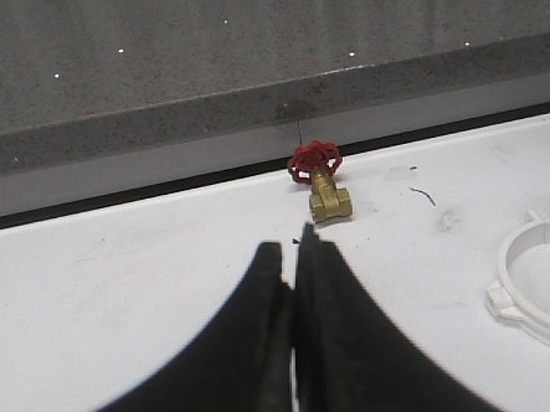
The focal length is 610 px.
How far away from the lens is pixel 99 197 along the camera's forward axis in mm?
606

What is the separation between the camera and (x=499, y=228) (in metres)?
0.494

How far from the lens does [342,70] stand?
0.558m

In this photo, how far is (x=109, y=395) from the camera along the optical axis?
0.422m

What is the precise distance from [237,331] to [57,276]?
473mm

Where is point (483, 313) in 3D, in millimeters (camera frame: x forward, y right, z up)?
(428, 145, -74)

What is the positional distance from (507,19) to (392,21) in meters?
0.116

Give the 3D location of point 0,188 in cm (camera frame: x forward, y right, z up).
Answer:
(57.6, -25.2, 1.8)

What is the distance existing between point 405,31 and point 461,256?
25.7cm

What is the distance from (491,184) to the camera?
1.775 ft

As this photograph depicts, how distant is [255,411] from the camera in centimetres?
6.9

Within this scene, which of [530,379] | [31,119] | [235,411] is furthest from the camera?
[31,119]

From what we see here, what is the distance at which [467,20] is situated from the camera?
0.610 metres

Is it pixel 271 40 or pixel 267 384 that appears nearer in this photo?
pixel 267 384

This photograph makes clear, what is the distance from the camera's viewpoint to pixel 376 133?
61.2cm

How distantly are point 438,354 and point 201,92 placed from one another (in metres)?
0.306

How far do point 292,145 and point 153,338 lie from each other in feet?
0.781

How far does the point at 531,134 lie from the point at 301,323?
554 millimetres

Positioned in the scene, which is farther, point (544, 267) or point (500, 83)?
point (500, 83)

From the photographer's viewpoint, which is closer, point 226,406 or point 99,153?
point 226,406

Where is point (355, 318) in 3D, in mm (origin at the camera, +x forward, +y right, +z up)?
(91, 12, -16)

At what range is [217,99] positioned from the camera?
1.818ft

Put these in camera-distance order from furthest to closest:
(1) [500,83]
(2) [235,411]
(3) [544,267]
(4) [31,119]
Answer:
(1) [500,83] > (4) [31,119] > (3) [544,267] > (2) [235,411]
